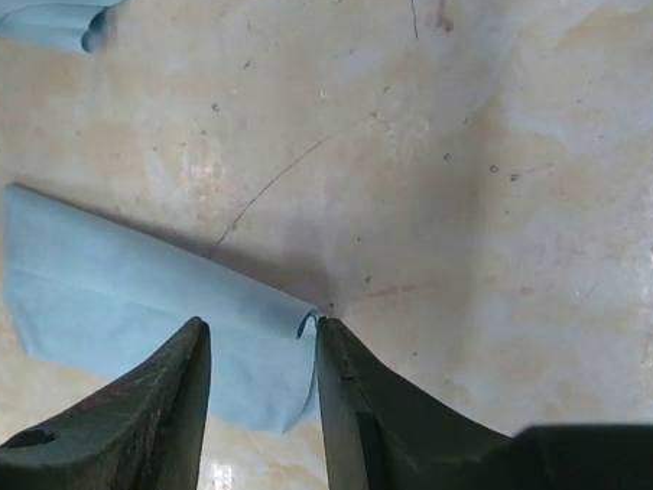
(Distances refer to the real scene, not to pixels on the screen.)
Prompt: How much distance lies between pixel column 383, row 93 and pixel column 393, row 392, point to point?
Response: Best guess: 9 centimetres.

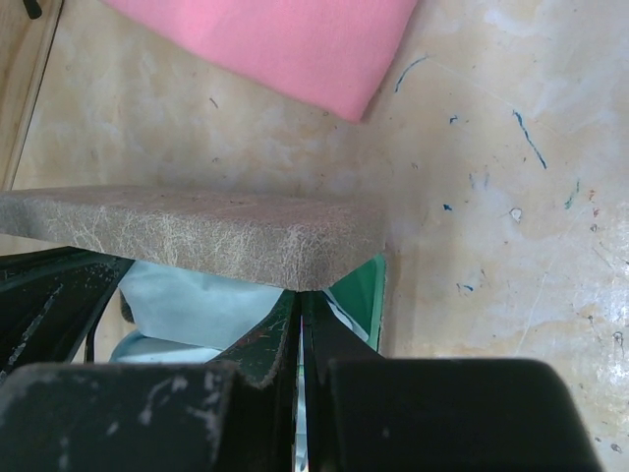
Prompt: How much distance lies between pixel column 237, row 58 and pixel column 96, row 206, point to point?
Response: Best guess: 9 centimetres.

